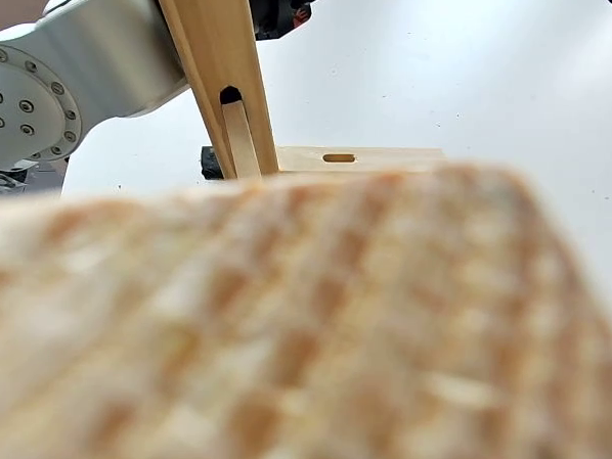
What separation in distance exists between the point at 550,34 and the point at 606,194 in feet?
0.739

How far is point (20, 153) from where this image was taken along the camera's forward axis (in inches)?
6.57

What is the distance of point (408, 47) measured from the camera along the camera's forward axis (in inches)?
14.82

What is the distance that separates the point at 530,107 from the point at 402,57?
0.141 m

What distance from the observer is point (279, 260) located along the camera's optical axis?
7.9 centimetres

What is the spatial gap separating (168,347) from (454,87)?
1.259ft

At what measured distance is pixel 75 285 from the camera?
5.9cm

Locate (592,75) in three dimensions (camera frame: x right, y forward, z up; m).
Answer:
(0.312, 0.364, 0.168)

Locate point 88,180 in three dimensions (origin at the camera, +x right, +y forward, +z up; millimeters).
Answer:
(-199, 281, 45)

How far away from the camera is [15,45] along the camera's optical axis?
0.139 meters

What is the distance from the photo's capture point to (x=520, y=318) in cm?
11.0

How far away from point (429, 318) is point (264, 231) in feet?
0.166

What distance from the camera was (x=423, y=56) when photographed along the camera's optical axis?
369 millimetres

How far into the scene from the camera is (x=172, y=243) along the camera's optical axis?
0.240ft

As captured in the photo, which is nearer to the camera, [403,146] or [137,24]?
[137,24]

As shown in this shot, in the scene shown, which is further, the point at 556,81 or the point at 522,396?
the point at 556,81

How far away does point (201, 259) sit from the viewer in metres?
0.072

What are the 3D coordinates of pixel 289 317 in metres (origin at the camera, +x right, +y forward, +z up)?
(-0.004, 0.067, -0.019)

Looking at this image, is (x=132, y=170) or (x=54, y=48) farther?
(x=132, y=170)

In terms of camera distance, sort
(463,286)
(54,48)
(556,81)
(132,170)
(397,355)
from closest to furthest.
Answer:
1. (397,355)
2. (463,286)
3. (54,48)
4. (132,170)
5. (556,81)

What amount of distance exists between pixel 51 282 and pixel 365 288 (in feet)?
0.231

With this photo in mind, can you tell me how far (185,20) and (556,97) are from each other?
14.67 inches

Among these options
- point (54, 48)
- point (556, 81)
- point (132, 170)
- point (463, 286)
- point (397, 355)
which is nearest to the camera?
point (397, 355)
